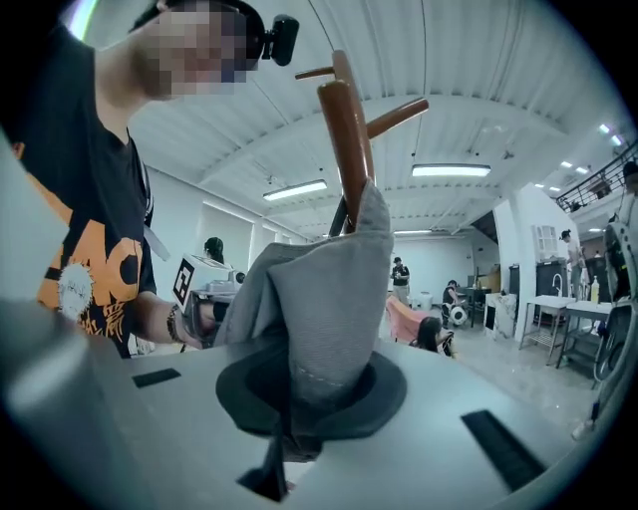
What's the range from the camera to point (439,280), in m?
Maybe 4.122 m.
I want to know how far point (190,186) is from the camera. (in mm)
Looks like 2255 mm.
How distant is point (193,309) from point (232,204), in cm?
That's roughly 380.7 cm.
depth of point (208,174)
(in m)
Looks like 2.049 m.
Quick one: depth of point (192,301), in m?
Roughly 0.136 m from the viewpoint.
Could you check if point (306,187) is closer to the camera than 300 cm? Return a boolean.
true
